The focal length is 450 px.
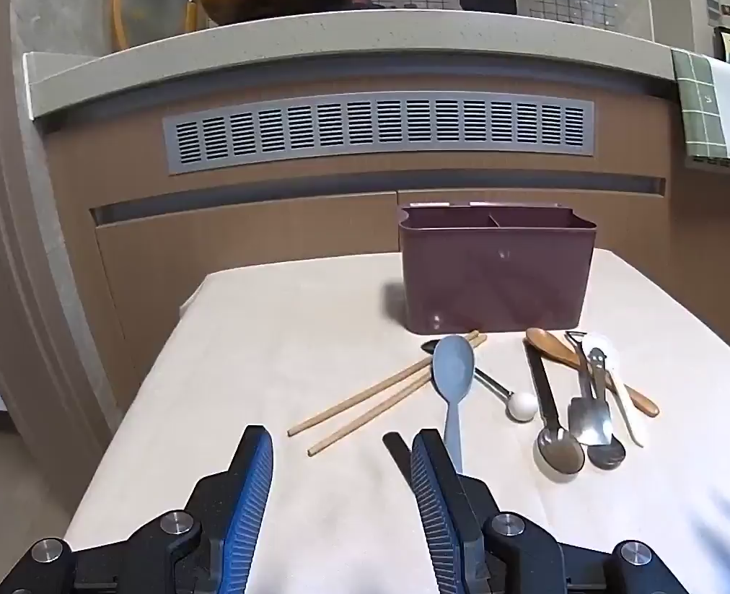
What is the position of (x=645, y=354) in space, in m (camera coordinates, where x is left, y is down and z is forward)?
(-0.266, 0.049, 0.356)

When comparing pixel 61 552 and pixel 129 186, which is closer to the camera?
pixel 61 552

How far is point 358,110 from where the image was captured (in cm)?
52.5

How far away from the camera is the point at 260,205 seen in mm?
570

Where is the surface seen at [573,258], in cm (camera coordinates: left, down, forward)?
(-19.1, -3.7, 37.5)

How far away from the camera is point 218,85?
0.500 meters

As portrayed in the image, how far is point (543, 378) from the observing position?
0.337 meters

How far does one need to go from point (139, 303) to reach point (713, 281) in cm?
100.2

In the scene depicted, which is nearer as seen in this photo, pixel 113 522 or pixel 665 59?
pixel 113 522

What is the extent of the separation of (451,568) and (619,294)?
1.633 feet

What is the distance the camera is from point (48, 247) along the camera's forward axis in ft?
1.696

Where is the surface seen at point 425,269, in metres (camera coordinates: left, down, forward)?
(-0.053, -0.024, 0.386)

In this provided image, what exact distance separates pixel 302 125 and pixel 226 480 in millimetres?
512

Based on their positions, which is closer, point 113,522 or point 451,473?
point 451,473

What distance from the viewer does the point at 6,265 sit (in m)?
0.440

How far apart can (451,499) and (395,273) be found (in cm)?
46.4

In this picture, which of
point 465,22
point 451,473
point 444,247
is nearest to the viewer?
point 451,473

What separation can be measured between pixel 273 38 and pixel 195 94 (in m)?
0.126

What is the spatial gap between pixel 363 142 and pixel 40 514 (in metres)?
1.083

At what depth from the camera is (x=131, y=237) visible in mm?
573

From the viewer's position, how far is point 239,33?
45.1cm

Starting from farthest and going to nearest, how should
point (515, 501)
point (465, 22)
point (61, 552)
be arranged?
point (465, 22) > point (515, 501) > point (61, 552)

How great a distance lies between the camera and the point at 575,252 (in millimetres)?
372
